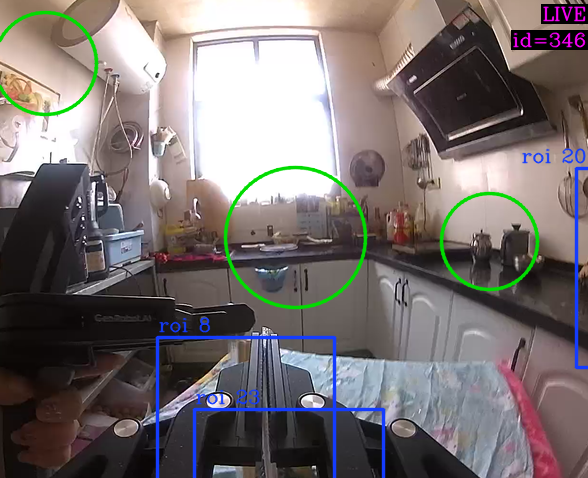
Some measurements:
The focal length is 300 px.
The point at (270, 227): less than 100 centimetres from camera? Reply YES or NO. NO
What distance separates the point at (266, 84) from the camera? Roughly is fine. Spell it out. two hundred twenty-five centimetres
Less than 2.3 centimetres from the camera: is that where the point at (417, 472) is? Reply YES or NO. NO
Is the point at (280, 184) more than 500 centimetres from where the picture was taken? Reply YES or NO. NO
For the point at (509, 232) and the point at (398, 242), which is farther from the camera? the point at (398, 242)
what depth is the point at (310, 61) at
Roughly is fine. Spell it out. two hundred thirty centimetres
